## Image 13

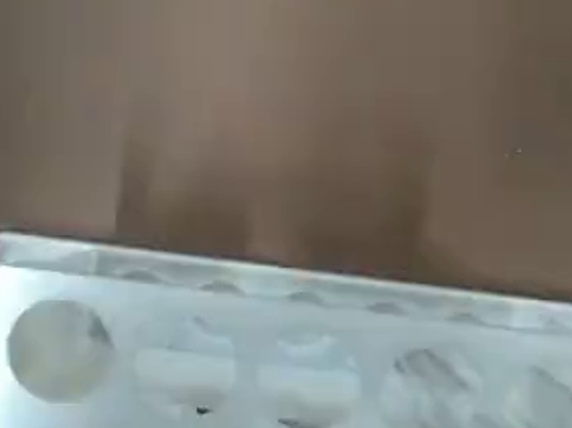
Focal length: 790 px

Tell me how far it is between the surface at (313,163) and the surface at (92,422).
12.8 centimetres
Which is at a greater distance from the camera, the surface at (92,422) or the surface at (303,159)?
The surface at (303,159)
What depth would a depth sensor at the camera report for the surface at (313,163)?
27.4 centimetres
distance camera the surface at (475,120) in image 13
27.4 centimetres
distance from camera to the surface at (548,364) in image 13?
17.8 centimetres
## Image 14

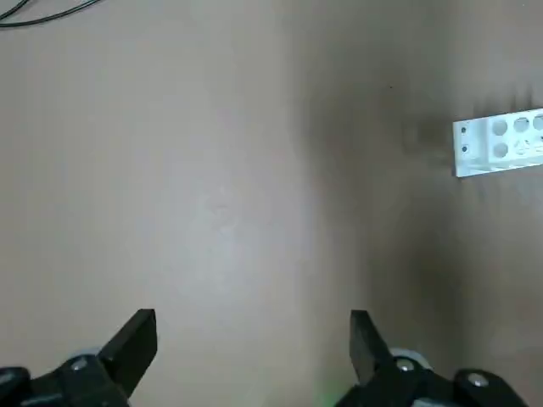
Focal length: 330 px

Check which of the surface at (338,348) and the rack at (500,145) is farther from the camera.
The surface at (338,348)
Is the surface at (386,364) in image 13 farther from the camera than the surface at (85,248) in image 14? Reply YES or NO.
NO
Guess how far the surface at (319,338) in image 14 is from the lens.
66.6 centimetres
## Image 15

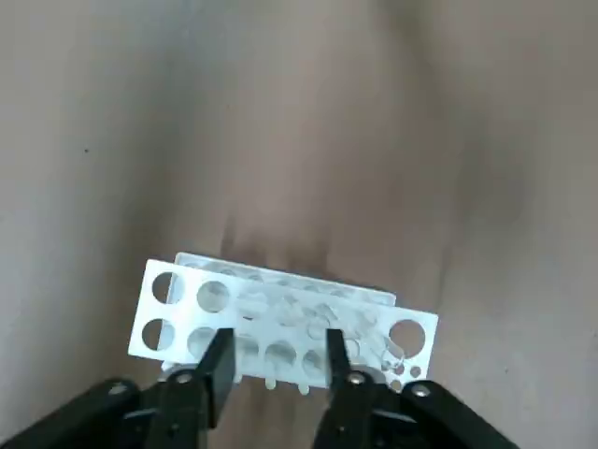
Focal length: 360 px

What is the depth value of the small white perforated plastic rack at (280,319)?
26.8 centimetres
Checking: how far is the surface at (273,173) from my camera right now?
36.4 centimetres
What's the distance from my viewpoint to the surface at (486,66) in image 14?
57.0 centimetres
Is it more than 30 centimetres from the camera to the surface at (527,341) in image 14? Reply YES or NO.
YES
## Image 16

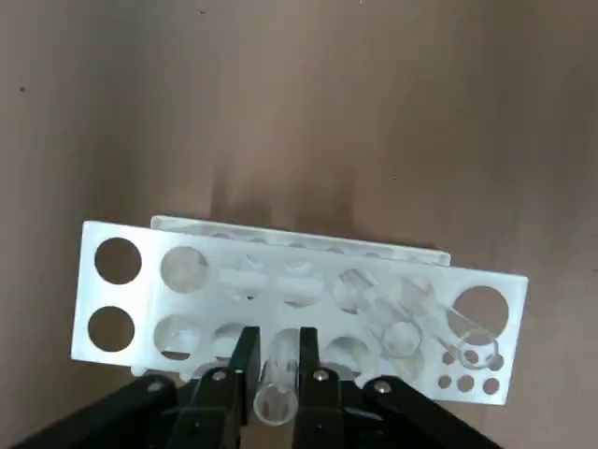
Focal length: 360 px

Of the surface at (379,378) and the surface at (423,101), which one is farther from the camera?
The surface at (423,101)
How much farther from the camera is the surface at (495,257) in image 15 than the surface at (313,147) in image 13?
11.6 centimetres
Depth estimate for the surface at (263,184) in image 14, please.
60.4 centimetres
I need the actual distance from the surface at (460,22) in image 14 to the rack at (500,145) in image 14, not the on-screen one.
22.6 centimetres
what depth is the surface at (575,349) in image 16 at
29.0 centimetres
